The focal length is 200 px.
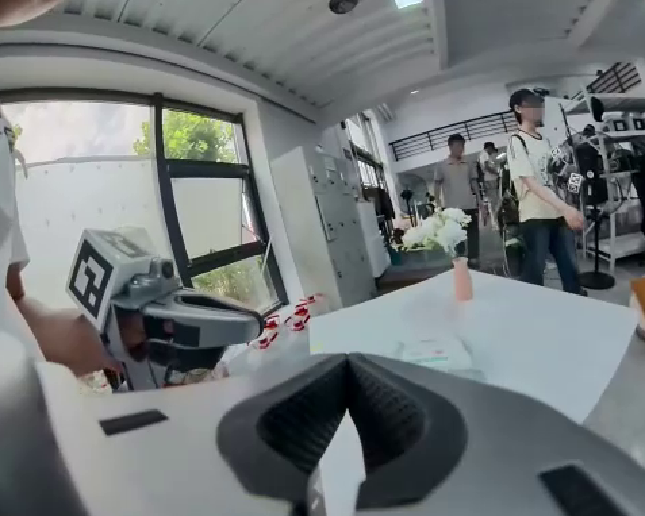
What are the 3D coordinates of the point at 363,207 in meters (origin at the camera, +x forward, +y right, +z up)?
(2.566, 0.523, 0.663)

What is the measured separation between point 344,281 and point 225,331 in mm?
1837

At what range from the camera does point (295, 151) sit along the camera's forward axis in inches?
68.50

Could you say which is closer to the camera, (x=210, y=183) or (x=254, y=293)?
(x=210, y=183)

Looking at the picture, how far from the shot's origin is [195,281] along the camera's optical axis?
5.331 ft

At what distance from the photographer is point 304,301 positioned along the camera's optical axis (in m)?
1.814

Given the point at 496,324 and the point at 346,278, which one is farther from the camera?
the point at 346,278

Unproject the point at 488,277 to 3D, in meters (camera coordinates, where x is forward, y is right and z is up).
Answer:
(0.630, 0.630, -0.081)

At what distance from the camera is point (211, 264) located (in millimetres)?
1662

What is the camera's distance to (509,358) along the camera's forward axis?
28.2 cm

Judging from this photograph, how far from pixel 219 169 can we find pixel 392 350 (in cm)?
208.8

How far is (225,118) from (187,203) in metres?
1.092

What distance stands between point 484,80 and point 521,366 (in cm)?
731.9

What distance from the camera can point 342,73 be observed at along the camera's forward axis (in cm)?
199.7

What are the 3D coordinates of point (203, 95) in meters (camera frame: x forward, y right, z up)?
(1.495, -1.171, 1.518)

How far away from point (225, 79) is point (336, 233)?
188.6 centimetres

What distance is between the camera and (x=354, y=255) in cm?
223.7

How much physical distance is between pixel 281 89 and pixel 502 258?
3456 millimetres

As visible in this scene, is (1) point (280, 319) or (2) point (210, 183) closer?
(1) point (280, 319)

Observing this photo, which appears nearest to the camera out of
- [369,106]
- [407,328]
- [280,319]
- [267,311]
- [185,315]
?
[185,315]

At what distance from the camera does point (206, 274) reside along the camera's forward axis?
171.9cm

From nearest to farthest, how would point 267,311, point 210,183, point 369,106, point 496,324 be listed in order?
point 496,324 → point 210,183 → point 267,311 → point 369,106

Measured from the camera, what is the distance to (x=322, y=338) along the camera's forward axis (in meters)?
0.627
